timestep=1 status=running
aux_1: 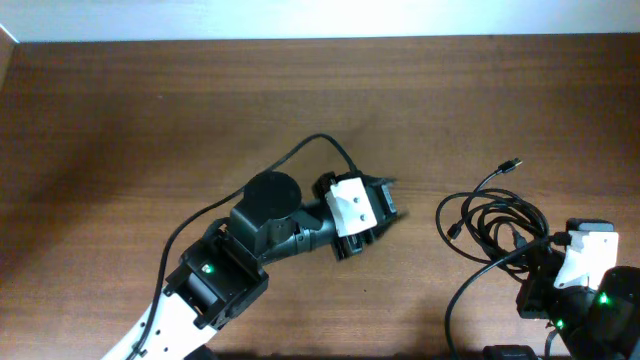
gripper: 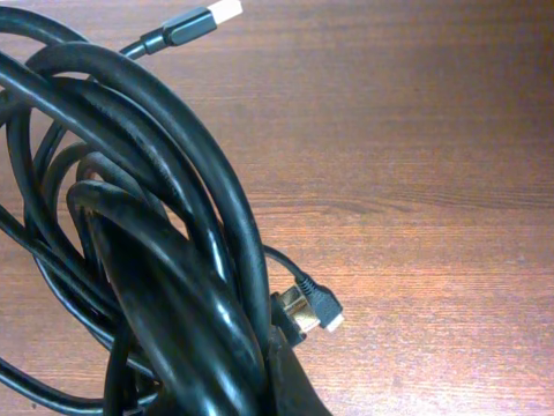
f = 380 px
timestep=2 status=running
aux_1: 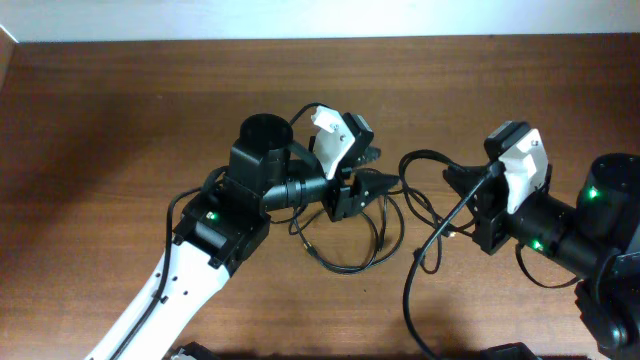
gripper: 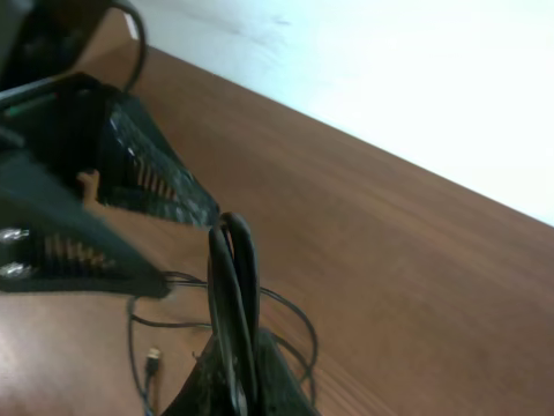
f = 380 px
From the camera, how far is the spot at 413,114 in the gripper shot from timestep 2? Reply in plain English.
Estimated at 0.637 m.
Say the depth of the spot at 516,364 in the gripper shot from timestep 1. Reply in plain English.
Around 0.374 m.
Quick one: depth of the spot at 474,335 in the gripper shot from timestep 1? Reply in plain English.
The camera is 0.384 m from the spot at 474,335 in the gripper shot from timestep 1.
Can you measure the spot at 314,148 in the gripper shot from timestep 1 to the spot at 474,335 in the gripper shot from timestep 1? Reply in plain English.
I'd say 0.267 m.
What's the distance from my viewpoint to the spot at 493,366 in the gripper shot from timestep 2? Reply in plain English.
Looks like 0.470 m.
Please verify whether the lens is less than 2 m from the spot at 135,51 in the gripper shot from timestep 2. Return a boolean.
True
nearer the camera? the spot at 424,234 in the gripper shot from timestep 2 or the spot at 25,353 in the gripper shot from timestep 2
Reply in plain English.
The spot at 25,353 in the gripper shot from timestep 2 is closest.
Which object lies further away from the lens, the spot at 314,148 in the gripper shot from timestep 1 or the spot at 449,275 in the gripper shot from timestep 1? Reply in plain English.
The spot at 314,148 in the gripper shot from timestep 1 is further.
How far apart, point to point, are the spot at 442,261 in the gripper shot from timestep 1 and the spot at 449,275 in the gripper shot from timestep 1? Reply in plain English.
Roughly 0.016 m.
